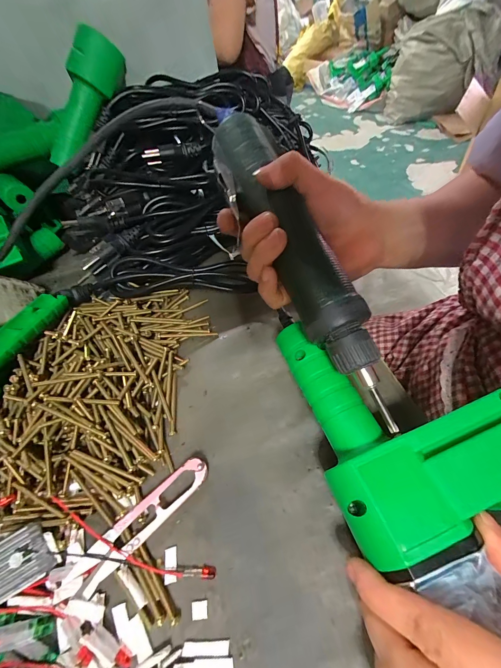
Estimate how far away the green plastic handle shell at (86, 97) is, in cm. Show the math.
Opposite edges: (86, 24), (61, 165)
True size across the line of sight ≈ 17.4 cm
Apparent size = √((86 - 61)² + (165 - 24)²) = 143 px
Focal length ≈ 280 px
Distance from the camera = focal length · true size / apparent size = 280 · 17.4 / 143 = 34.1 cm
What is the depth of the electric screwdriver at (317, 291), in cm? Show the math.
Opposite edges: (215, 111), (398, 434)
True size across the line of sight ≈ 25.6 cm
Apparent size = √((398 - 215)² + (434 - 111)²) = 371 px
Distance from the camera = focal length · true size / apparent size = 280 · 25.6 / 371 = 19.3 cm
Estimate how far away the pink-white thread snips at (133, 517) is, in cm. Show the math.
Opposite edges: (206, 462), (78, 593)
True size across the line of sight ≈ 12.3 cm
Apparent size = √((206 - 78)² + (593 - 462)²) = 183 px
Distance from the camera = focal length · true size / apparent size = 280 · 12.3 / 183 = 18.8 cm
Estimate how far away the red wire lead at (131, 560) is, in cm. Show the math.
Opposite edges: (56, 505), (216, 575)
True size across the line of sight ≈ 11.3 cm
Apparent size = √((216 - 56)² + (575 - 505)²) = 175 px
Distance from the camera = focal length · true size / apparent size = 280 · 11.3 / 175 = 18.1 cm
